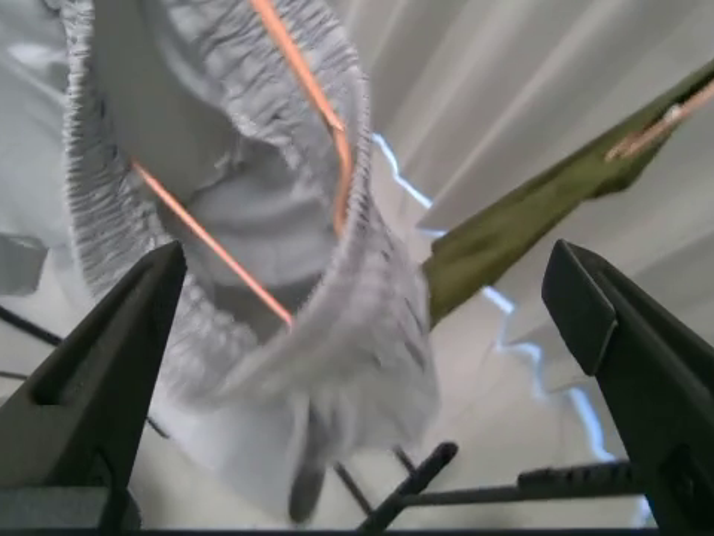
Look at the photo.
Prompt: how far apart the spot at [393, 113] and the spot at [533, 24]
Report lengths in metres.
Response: My estimate is 0.529 metres.

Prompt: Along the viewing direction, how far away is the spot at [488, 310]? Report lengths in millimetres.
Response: The depth is 1486 millimetres.

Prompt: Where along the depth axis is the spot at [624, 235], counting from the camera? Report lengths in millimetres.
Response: Around 1121 millimetres.

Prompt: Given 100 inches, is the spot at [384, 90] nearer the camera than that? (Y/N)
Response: Y.

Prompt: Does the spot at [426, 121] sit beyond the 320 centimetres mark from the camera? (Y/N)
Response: N.

